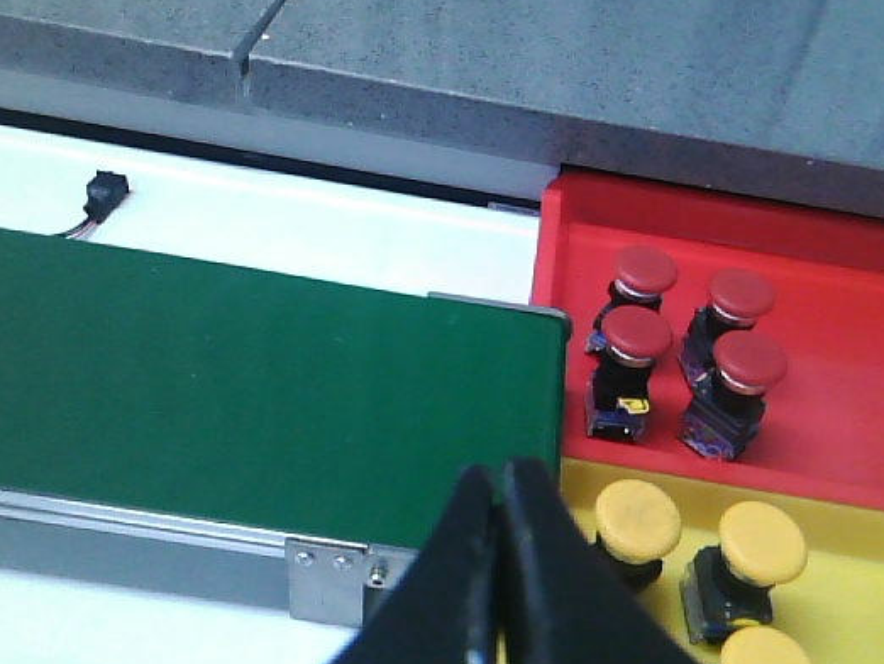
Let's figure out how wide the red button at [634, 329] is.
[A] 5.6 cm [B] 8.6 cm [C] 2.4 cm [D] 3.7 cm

D

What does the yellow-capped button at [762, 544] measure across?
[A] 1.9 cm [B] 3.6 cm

B

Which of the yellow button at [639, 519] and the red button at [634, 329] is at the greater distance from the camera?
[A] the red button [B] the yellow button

A

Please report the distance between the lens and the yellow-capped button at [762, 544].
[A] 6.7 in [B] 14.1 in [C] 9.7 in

B

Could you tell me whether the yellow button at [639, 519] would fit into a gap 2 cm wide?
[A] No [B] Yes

A

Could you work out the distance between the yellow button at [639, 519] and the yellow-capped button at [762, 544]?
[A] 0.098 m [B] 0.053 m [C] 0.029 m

B

